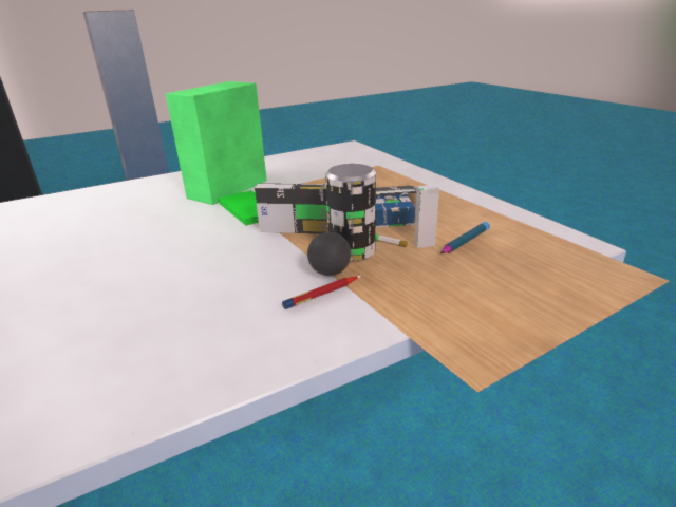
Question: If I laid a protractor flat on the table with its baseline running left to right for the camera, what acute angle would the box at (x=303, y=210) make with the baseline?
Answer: 8 deg

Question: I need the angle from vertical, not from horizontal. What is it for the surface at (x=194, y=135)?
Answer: 1 deg

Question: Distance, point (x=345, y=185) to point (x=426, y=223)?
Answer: 140 mm

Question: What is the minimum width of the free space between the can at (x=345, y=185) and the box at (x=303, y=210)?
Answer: 29 mm

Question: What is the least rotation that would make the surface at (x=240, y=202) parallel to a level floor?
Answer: 0 deg

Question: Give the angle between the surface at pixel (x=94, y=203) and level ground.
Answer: 0 deg

